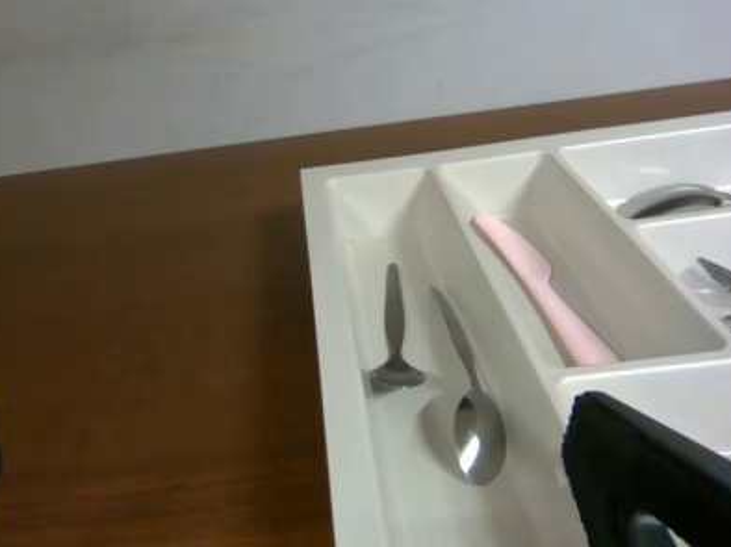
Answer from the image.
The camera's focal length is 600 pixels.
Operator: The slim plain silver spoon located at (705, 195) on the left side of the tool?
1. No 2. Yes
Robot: 1.
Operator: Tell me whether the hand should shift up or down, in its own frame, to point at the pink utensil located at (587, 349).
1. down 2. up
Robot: 1.
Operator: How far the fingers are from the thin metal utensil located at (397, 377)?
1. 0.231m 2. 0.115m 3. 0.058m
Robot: 1.
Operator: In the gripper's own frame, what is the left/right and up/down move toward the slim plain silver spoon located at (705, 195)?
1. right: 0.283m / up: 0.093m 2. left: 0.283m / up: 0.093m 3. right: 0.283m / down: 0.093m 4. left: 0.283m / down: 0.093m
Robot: 3.
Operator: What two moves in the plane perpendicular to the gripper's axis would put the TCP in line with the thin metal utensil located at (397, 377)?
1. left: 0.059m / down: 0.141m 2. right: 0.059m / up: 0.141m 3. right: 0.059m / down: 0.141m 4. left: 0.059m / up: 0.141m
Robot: 3.
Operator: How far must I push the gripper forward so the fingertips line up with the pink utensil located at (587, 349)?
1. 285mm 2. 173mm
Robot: 2.
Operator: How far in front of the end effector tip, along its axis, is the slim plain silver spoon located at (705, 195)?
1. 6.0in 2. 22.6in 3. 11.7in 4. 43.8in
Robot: 3.
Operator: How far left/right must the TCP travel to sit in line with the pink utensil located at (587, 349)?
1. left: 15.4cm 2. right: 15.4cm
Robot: 2.
